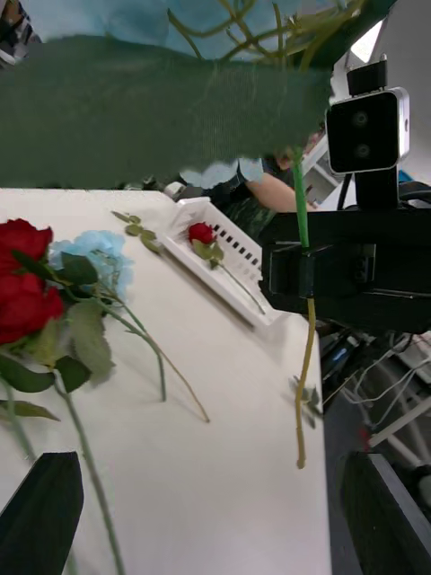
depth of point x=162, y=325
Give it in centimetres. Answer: 59.4
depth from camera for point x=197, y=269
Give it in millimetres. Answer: 803
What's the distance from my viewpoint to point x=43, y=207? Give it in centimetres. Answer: 62.4
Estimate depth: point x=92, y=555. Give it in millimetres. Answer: 278
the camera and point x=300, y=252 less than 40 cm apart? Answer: Yes.
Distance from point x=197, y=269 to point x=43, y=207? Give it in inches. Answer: 13.2
